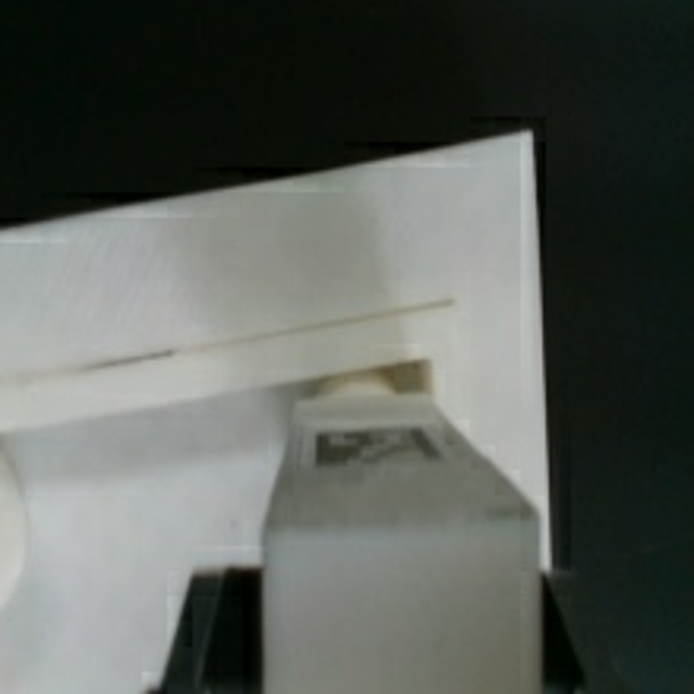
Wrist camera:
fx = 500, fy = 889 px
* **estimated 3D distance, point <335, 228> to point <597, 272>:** 81 mm
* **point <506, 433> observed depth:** 121 mm
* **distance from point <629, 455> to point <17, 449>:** 182 mm
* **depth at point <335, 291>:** 119 mm
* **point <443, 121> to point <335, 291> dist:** 48 mm
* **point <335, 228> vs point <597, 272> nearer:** point <335, 228>
